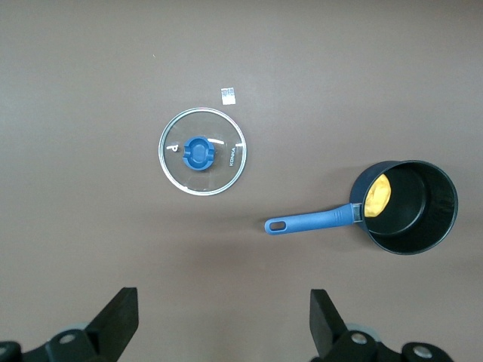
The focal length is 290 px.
**Question:** In an upside-down mirrored copy of this picture, flipped only top to bottom, which half holds the smooth yellow potato: left or right?
**Answer:** Right

**Question:** Rotate the picture 90 degrees clockwise: which edge, top or bottom, is the smooth yellow potato now closer to?
**Answer:** Bottom

